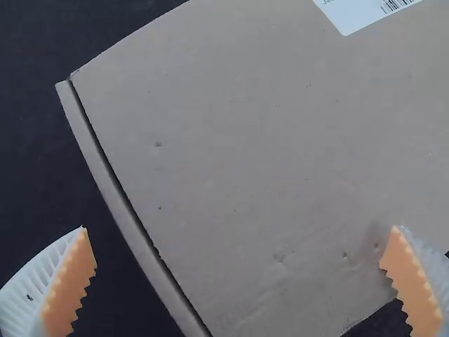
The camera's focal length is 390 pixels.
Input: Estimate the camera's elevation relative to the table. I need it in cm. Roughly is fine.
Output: about 20 cm
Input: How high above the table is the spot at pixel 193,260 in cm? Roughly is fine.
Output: about 8 cm
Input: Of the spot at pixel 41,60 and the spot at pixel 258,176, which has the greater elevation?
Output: the spot at pixel 258,176
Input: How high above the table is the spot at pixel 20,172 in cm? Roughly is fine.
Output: about 0 cm
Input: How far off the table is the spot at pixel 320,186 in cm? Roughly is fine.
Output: about 7 cm
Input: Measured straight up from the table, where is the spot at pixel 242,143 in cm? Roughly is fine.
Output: about 8 cm
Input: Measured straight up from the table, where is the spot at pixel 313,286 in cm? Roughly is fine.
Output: about 7 cm
